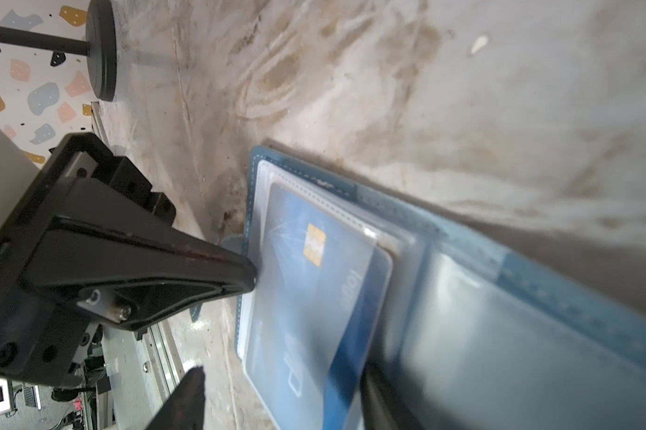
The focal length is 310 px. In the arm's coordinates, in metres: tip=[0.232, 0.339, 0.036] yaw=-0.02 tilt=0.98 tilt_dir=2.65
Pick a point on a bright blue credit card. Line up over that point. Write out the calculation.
Bright blue credit card: pixel (307, 315)
Where the gripper would land: (318, 368)
Error right in the picture ≈ -0.005 m
Error up in the picture ≈ 0.015 m
Picture right, in the arm's axes = (cos(yaw), sin(yaw)) = (cos(-0.02), sin(-0.02)) = (1.000, -0.020)
Picture up, in the arm's axes = (-sin(yaw), cos(yaw)) = (0.020, 1.000)
Move = error right × picture right + error up × picture up = -0.005 × (1.000, -0.020) + 0.015 × (0.020, 1.000) = (-0.005, 0.015) m
Target = tip + move = (0.232, 0.339) + (-0.005, 0.015) = (0.227, 0.354) m
Length of the move = √((-0.005)² + 0.015²) = 0.016 m
Already lined up (within 0.02 m)? 0.016 < 0.02, so yes
